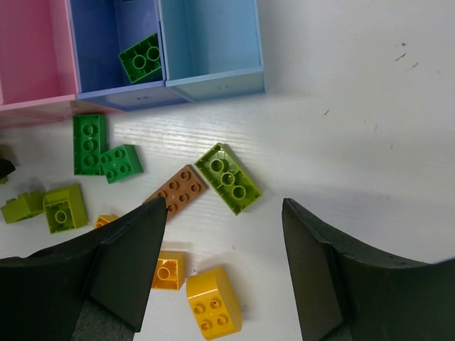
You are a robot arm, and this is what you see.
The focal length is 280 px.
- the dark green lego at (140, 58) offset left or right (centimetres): 8.4 to the left
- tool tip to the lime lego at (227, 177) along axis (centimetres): 8.2
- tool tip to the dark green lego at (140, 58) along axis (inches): 6.6
